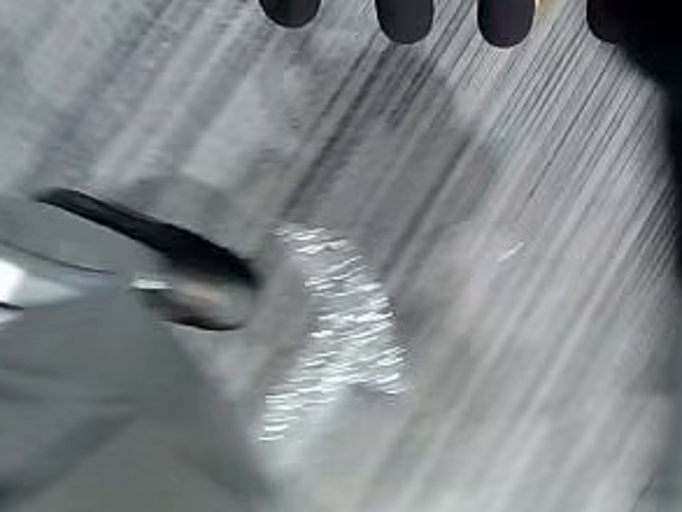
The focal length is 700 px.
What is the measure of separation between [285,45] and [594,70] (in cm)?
31.1

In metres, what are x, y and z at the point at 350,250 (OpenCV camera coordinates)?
(0.011, -0.007, 0.676)

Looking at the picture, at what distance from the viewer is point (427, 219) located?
0.678 metres

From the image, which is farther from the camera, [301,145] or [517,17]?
[301,145]

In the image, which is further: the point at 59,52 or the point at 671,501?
the point at 59,52

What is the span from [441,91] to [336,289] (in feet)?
0.711

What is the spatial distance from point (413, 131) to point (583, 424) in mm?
341

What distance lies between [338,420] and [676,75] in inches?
23.83

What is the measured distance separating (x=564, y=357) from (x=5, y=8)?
60.1 centimetres

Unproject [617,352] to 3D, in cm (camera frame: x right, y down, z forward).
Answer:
(28.2, 10.0, 68.4)

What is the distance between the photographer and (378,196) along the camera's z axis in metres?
0.676

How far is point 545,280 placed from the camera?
682 millimetres

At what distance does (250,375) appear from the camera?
68.2 cm

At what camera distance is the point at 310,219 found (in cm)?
67.5

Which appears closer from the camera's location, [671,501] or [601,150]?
[671,501]

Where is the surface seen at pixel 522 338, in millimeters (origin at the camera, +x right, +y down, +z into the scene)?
(180, 82, 682)

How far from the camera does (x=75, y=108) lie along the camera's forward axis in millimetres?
672

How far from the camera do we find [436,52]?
66.8 centimetres

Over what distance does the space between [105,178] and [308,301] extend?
0.208 meters

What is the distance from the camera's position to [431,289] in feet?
2.238

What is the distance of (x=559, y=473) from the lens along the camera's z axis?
0.689m
